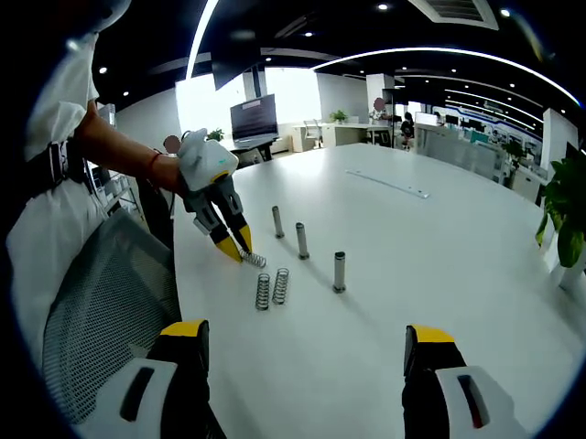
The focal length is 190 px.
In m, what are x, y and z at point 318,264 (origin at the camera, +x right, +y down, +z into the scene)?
(0.024, 0.045, 0.282)

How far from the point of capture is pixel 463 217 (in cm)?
34.5

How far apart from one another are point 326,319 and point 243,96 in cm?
470.2

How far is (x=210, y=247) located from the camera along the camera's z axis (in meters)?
0.345

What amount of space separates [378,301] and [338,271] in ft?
0.214

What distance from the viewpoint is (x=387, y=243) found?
0.997 ft

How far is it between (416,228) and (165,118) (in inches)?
175.97

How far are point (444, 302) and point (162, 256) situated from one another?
487 millimetres

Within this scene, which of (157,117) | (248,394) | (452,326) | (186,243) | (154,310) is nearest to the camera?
(248,394)

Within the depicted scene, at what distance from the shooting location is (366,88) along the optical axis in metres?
4.785

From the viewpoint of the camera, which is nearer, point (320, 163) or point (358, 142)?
point (320, 163)

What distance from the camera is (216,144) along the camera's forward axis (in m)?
0.216

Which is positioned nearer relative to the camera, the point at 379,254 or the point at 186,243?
the point at 379,254

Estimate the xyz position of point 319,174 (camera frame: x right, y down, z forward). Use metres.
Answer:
(0.060, -0.206, 0.644)

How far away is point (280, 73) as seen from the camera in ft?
11.624

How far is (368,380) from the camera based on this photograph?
139 millimetres

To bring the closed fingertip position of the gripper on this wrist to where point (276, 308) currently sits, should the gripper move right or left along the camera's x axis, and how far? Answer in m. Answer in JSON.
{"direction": "left", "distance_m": 0.034}

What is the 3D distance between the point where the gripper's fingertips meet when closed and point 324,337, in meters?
0.080

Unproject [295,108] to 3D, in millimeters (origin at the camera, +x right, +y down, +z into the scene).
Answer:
(-163, -3159, 4142)

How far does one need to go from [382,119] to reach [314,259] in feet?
14.931

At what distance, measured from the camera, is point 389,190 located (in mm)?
485

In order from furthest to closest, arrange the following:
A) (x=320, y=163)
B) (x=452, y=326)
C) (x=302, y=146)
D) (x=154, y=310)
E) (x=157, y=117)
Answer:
(x=302, y=146) → (x=157, y=117) → (x=320, y=163) → (x=154, y=310) → (x=452, y=326)

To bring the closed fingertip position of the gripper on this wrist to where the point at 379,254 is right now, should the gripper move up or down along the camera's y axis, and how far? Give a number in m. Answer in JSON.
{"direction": "up", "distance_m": 0.030}

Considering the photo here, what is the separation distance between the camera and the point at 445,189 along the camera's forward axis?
47.9 centimetres

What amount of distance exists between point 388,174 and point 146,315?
734 millimetres

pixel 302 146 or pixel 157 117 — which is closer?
pixel 157 117

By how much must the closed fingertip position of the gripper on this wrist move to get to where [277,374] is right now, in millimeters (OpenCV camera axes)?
(-28, 77, 29)
